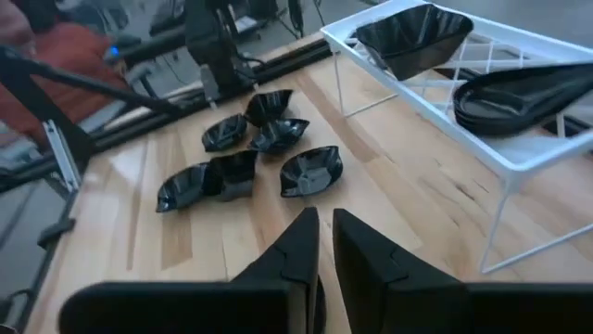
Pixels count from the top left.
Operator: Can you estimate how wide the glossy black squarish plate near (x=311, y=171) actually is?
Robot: about 89 mm
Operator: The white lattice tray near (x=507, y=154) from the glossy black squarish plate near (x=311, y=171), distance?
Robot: about 256 mm
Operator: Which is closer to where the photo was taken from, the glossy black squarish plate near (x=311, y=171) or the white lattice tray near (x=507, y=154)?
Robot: the white lattice tray
